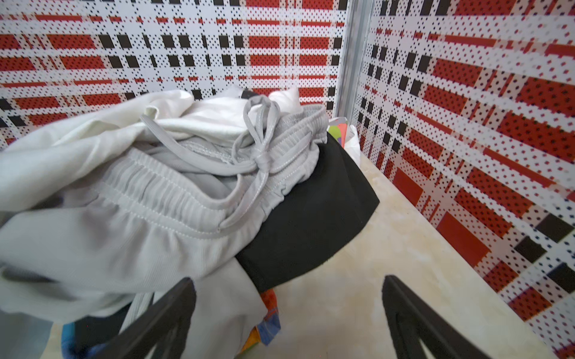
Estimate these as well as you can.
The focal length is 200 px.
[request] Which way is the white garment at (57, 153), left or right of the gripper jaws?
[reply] Left
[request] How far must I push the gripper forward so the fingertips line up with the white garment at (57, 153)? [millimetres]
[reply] About 41 mm
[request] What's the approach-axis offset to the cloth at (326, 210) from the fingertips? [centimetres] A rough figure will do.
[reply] About 9 cm
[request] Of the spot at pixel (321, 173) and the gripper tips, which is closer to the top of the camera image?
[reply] The spot at pixel (321, 173)
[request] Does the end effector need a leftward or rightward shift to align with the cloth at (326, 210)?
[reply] Right
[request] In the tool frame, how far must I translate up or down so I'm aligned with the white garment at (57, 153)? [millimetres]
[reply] 49 mm up
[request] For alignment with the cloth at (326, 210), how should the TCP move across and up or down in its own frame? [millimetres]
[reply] 34 mm right / 21 mm down
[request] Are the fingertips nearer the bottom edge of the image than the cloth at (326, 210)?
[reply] Yes
